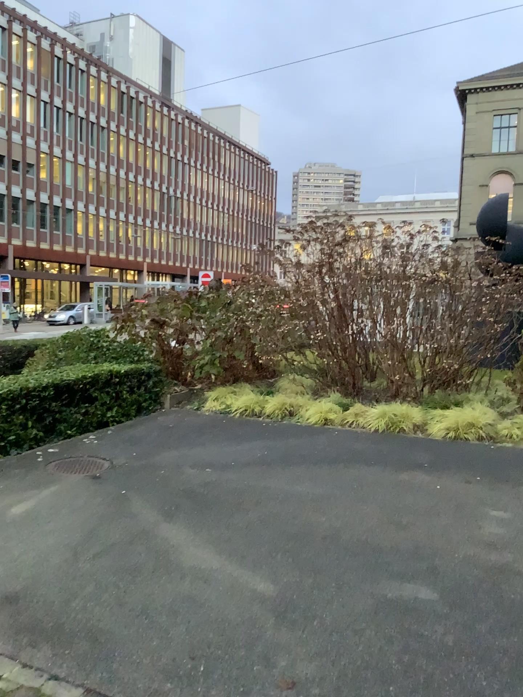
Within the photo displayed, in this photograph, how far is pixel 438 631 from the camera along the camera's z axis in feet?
9.48

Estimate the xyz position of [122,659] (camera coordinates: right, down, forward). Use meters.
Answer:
(-0.62, 1.43, 2.61)

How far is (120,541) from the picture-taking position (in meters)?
3.94

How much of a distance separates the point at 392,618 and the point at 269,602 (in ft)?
2.14

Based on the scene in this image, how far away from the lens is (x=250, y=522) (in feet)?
14.2

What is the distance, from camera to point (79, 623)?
2.90 meters

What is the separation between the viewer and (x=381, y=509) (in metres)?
4.61

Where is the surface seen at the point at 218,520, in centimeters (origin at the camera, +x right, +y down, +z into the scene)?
(-32, 135, 438)

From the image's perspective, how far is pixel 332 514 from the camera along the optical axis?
14.8 feet

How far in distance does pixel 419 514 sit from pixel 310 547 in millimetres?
1081

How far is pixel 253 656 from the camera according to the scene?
8.69 ft

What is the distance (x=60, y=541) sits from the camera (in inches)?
155

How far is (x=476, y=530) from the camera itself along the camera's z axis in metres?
4.20

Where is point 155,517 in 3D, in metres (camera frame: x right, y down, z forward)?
(-0.80, 1.34, 4.41)
